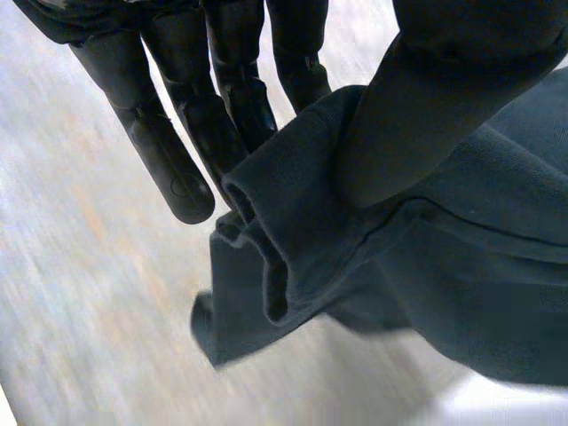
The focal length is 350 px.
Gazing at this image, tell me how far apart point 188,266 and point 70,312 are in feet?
0.668

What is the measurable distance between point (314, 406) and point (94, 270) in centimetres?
44.9

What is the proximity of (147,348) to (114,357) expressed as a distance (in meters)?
0.053

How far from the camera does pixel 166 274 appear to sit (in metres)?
0.608

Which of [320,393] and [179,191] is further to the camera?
[320,393]

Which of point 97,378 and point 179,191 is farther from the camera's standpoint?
point 97,378

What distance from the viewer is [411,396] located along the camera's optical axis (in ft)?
2.095

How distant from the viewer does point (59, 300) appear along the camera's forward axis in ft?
1.885

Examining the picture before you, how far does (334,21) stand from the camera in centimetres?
75.4

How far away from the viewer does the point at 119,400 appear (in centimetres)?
56.4

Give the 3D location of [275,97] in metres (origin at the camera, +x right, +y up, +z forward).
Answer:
(-0.019, 0.241, 0.705)

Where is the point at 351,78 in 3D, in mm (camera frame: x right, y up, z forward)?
(140, 291, 736)

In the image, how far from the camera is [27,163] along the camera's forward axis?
1.976 ft

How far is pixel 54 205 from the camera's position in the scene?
0.598 metres

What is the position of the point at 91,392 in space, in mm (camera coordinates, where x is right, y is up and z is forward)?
(-313, -287, 559)

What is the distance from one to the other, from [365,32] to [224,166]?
2.493 feet

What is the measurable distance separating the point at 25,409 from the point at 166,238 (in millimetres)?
337

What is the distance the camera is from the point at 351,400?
0.620 m

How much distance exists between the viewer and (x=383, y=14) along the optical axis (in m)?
0.778

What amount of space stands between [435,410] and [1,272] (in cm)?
78.4

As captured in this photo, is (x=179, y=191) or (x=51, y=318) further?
(x=51, y=318)
